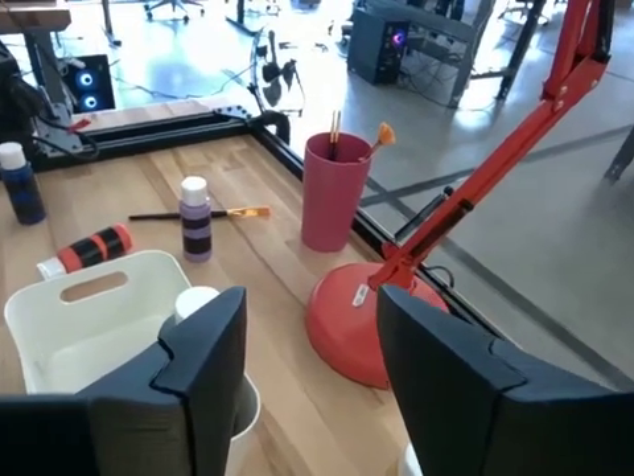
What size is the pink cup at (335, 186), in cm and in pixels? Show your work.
Physical size ≈ 13.5 cm
Edges: (331, 252), (338, 140)
Size in the image = √((338 − 331)² + (252 − 140)²) = 112 px
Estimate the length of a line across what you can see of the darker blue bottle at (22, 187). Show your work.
Physical size ≈ 10.2 cm
Edges: (6, 143), (35, 223)
Size in the image = √((35 − 6)² + (223 − 143)²) = 85 px
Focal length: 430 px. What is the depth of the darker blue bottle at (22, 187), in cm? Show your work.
Depth = focal length × physical size ÷ size in the image = 430 × 10.2 ÷ 85 = 51.6 cm
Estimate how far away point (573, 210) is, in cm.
220.5
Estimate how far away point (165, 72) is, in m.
3.367
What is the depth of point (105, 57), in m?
2.226
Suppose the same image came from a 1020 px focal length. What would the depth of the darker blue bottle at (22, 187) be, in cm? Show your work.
Depth = focal length × physical size ÷ size in the image = 1020 × 10.2 ÷ 85 = 122.4 cm
